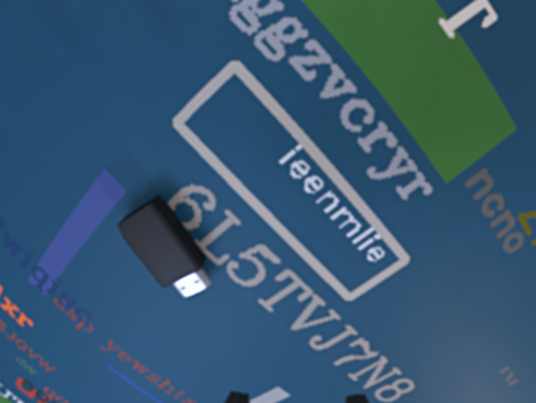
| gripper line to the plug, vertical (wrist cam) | Up: 27 mm |
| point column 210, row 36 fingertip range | 122 mm |
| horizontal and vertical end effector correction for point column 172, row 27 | Left: 44 mm / up: 108 mm |
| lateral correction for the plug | Left: 52 mm |
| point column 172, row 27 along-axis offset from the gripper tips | 59 mm |
